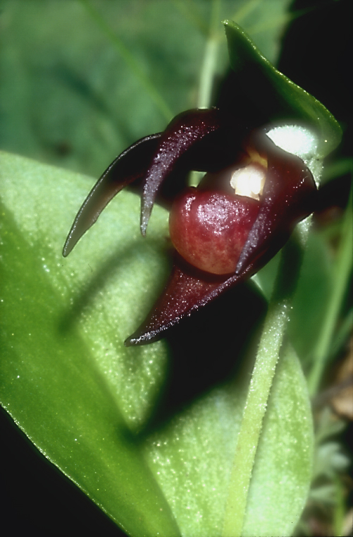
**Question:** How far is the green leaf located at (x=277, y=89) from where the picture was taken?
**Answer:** Roughly 109 millimeters

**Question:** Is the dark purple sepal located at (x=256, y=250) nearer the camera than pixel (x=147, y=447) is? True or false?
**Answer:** True

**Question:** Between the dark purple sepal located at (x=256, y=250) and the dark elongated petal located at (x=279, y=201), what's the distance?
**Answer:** Roughly 8 millimeters

